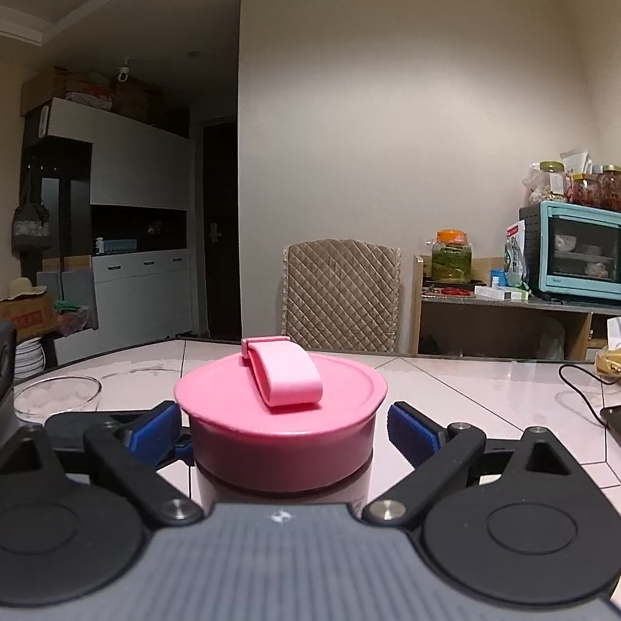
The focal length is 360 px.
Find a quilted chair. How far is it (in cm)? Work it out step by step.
Position in the image: (341, 296)
Edge pixels: (283, 294), (399, 296)
Size in the image = sqrt((399 - 283)**2 + (296 - 294)**2) = 116 px
Actual size ~ 40.7 cm
Distance = focal length * actual size / size in the image = 360 * 40.7 / 116 = 126.3 cm
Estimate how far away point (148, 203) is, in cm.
251.4
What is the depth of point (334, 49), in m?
1.16
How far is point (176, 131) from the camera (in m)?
2.76
